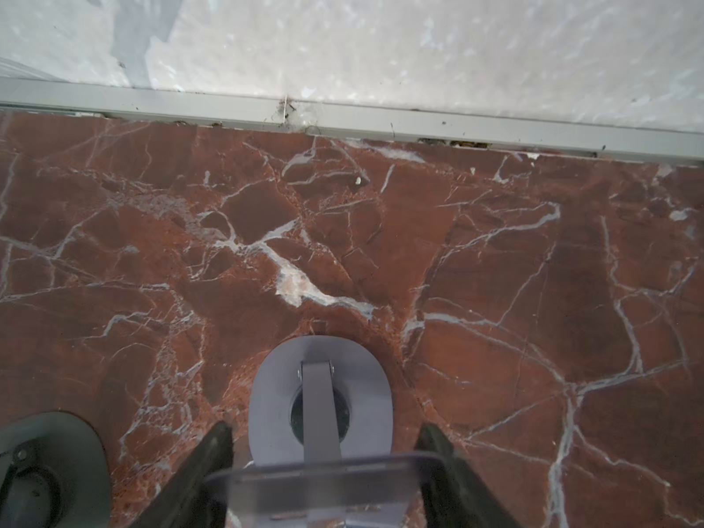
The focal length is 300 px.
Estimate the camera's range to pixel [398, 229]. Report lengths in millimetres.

Around 203 mm.

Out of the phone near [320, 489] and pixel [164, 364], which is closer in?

The phone near [320, 489], it seems.

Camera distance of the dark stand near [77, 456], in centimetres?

That's 15.0 cm.

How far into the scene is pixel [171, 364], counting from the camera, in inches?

The depth is 6.6 in.

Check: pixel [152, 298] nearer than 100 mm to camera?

no

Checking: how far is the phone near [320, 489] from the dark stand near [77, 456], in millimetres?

Approximately 173 mm.

